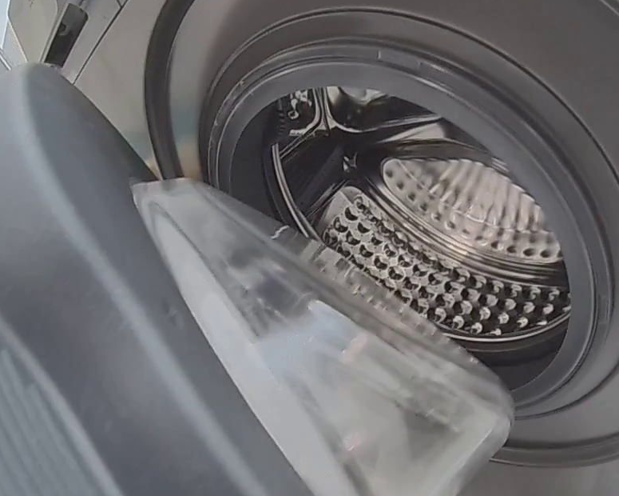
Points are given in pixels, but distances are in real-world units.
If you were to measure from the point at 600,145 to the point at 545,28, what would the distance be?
5.2 centimetres

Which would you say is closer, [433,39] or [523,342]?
[433,39]

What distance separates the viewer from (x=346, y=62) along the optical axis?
0.207 metres

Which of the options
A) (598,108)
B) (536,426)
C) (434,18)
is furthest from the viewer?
(536,426)

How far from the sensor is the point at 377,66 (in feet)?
0.649

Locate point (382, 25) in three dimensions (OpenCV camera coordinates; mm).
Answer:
(34, -103, 186)

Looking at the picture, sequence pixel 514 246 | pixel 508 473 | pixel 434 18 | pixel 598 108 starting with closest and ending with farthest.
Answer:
1. pixel 598 108
2. pixel 434 18
3. pixel 508 473
4. pixel 514 246

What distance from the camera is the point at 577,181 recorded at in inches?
6.85

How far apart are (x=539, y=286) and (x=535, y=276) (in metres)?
0.015

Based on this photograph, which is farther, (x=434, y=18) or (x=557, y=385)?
(x=557, y=385)

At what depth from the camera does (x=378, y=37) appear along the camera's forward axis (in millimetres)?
193

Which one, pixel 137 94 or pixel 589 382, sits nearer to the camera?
pixel 589 382

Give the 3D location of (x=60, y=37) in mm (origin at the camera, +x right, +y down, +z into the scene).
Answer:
(-209, -197, 319)

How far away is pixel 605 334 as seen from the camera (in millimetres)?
205

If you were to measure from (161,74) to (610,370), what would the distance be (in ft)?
1.168

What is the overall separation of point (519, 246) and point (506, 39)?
45.1 centimetres

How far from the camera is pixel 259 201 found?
0.387 metres

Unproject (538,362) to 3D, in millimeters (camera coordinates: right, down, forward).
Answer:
(186, 83, 304)

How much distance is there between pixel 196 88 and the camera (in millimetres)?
286

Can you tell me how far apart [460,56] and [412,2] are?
30mm

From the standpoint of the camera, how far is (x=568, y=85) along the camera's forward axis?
0.152 m

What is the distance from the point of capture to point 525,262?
54.6 centimetres

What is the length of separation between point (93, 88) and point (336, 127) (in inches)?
14.26
